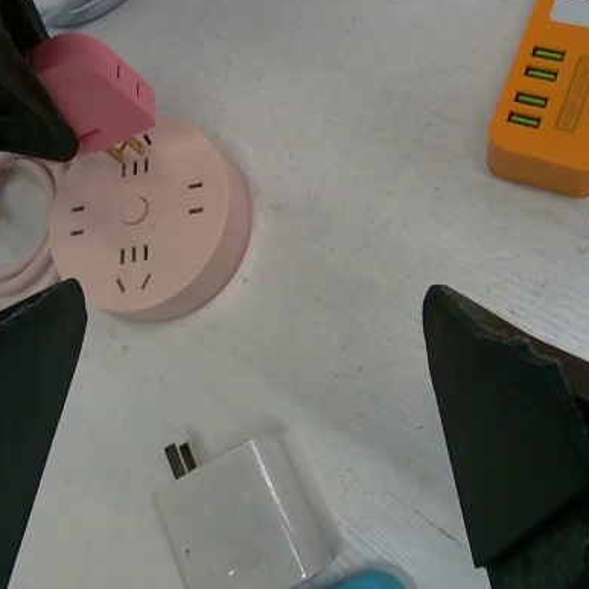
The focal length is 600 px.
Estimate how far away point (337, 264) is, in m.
0.281
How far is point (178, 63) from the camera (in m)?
0.347
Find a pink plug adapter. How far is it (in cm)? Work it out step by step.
Pixel: (102, 98)
Edges: (65, 34), (127, 140)
Apparent span = sqrt((127 - 65)^2 + (140 - 34)^2) = 123 px
True span ≈ 5.3 cm
Depth = focal length * true span / apparent span = 600 * 5.3 / 123 = 25.9 cm
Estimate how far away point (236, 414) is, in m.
0.276
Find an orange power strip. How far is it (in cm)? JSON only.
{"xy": [579, 64], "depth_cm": 24.1}
